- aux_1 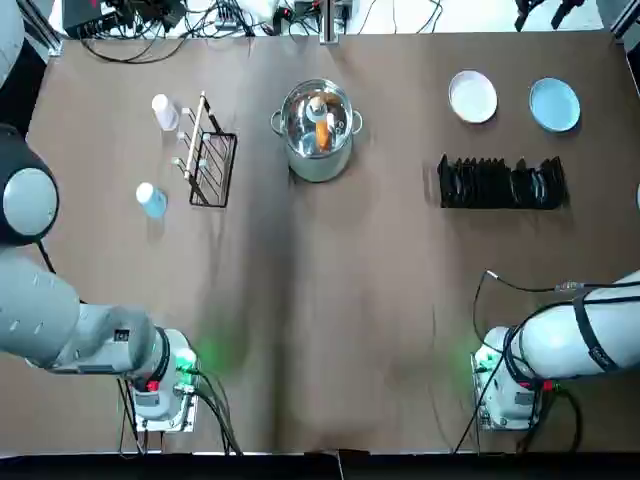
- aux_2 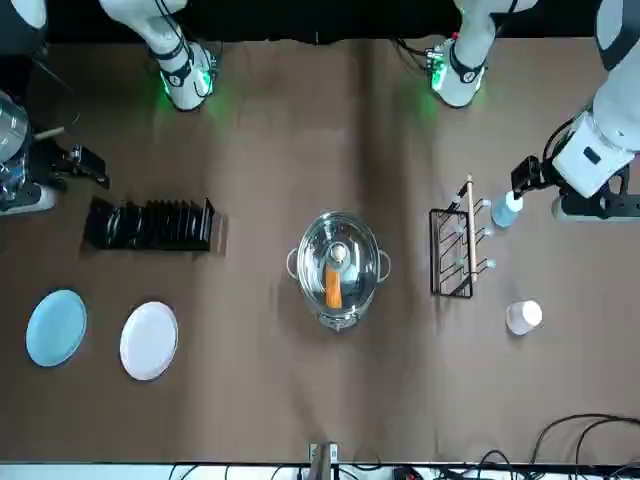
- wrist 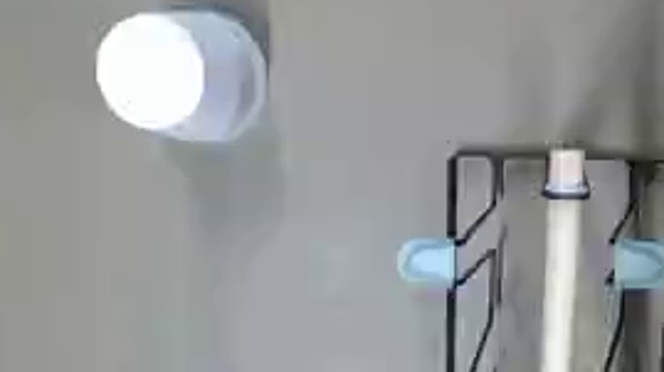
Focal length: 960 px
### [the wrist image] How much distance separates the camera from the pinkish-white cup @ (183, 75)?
Roughly 485 mm.

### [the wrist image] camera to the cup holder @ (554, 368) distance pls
Looks like 399 mm.

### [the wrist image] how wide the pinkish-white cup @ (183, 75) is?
It's about 69 mm across.

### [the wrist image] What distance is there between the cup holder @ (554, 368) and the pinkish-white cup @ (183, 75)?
~247 mm

